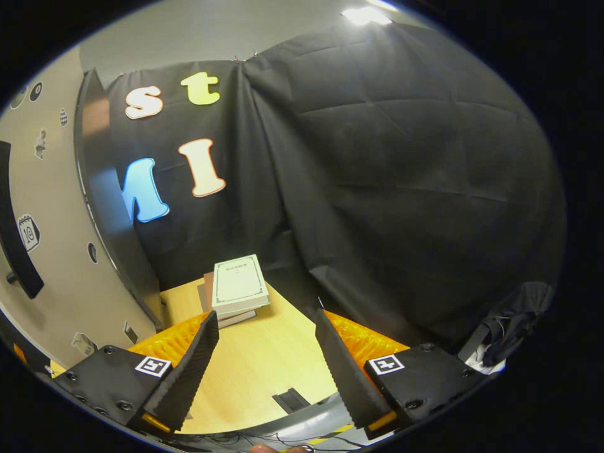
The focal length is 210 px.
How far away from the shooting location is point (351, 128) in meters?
0.664

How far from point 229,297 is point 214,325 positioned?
0.429m

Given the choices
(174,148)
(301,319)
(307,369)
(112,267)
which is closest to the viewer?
(112,267)

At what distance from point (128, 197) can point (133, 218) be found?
105 millimetres

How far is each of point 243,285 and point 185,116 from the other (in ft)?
3.055

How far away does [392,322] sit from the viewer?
753mm

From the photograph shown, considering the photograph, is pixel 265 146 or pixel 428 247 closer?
pixel 428 247

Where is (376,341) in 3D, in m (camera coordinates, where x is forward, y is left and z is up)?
(0.095, -0.048, -0.075)

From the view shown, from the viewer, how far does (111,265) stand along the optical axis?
0.271m

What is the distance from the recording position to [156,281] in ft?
1.820

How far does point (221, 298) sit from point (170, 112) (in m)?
0.976

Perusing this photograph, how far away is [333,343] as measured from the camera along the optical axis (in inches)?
3.99

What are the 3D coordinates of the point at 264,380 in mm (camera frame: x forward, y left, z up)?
(341, 66, -423)

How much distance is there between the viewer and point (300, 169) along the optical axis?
2.826 feet

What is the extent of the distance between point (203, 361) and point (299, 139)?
3.023 feet

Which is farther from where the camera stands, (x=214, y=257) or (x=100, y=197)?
(x=214, y=257)

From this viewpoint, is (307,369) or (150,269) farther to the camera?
(150,269)

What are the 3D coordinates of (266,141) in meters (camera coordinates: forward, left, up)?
(0.884, 0.156, 0.468)

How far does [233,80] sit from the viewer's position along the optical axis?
0.840 m

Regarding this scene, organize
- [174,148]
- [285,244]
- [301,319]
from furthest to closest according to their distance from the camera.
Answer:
1. [285,244]
2. [174,148]
3. [301,319]

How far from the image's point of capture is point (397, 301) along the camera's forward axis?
2.417ft

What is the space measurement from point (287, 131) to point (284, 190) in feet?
1.067

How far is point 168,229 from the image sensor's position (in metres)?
0.738
